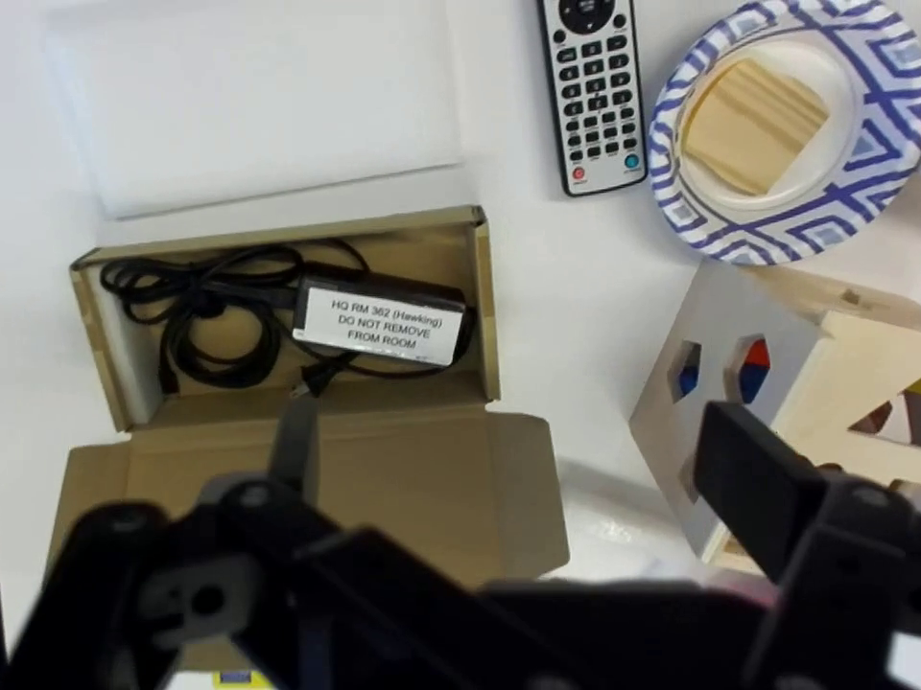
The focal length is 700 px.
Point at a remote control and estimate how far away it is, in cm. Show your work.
Location: (596, 87)
Endpoints: (552, 99), (639, 88)
Apparent span = sqrt((639 - 552)^2 + (99 - 88)^2) = 88 px
True span: about 4.9 cm
Depth = focal length * true span / apparent span = 700 * 4.9 / 88 = 39.0 cm
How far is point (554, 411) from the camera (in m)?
0.508
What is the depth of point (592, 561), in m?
0.550
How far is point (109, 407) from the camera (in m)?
0.478
